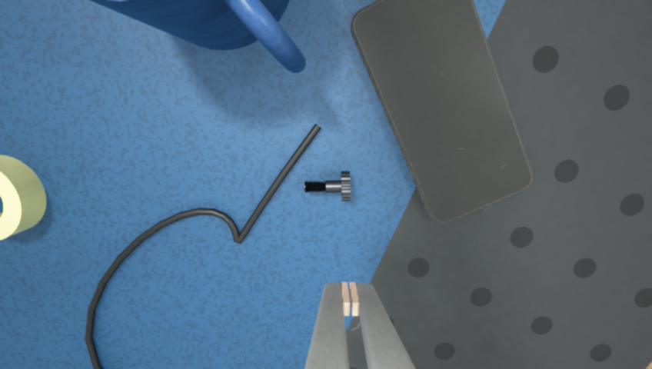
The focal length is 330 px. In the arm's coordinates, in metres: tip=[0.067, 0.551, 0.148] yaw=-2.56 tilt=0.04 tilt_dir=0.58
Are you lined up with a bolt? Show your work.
Bolt: at (332, 186)
Where the gripper would land: (342, 204)
Gap right in the image: about -0.007 m
Gap up in the image: about 0.017 m
Image right, in the arm's axes = (cos(yaw), sin(yaw)) = (cos(-2.56), sin(-2.56)) = (-0.836, -0.549)
Image up, in the arm's axes = (-sin(yaw), cos(yaw)) = (0.549, -0.836)
Move = gap right * image right + gap up * image up = -0.007 * (-0.836, -0.549) + 0.017 * (0.549, -0.836) = (0.015, -0.010) m
Goal = tip + move = (0.067, 0.551) + (0.015, -0.010) = (0.082, 0.541) m
Distance to move = sqrt(0.015^2 + (-0.010)^2) = 0.018 m
Lined up (within 0.02 m)? 0.018 < 0.02, so yes
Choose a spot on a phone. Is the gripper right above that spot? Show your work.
Phone: at (443, 102)
Where the gripper would land: (342, 204)
Gap right in the image: about 0.058 m
Gap up in the image: about 0.068 m
Image right, in the arm's axes = (cos(yaw), sin(yaw)) = (cos(-2.56), sin(-2.56)) = (-0.836, -0.549)
Image up, in the arm's axes = (-sin(yaw), cos(yaw)) = (0.549, -0.836)
Move = gap right * image right + gap up * image up = 0.058 * (-0.836, -0.549) + 0.068 * (0.549, -0.836) = (-0.011, -0.089) m
Goal = tip + move = (0.067, 0.551) + (-0.011, -0.089) = (0.056, 0.462) m
Distance to move = sqrt((-0.011)^2 + (-0.089)^2) = 0.090 m
Lined up (within 0.02 m)? 0.090 >= 0.02, so no
